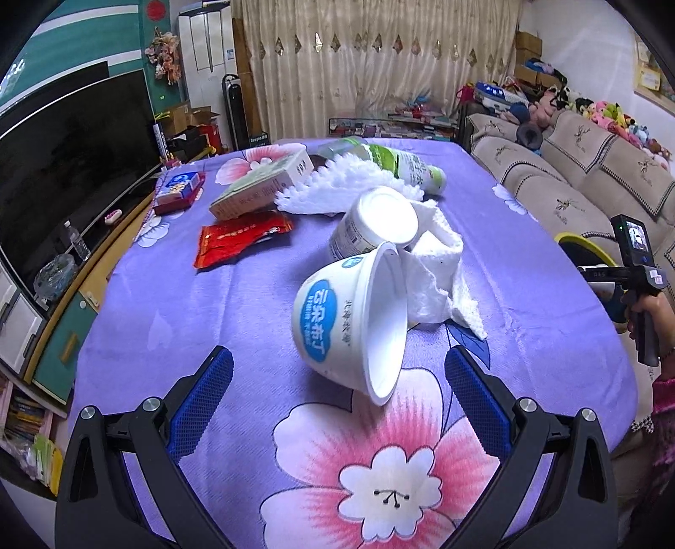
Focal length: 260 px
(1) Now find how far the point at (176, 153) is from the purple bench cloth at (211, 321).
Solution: Best guess: 78.3 inches.
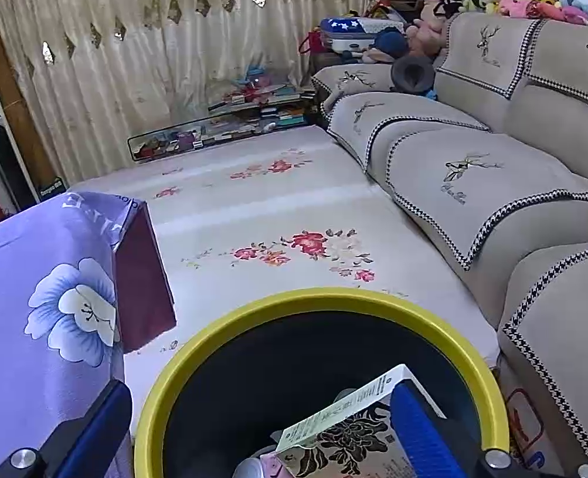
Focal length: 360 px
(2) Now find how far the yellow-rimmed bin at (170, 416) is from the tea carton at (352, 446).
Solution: Best guess: 4.9 inches.
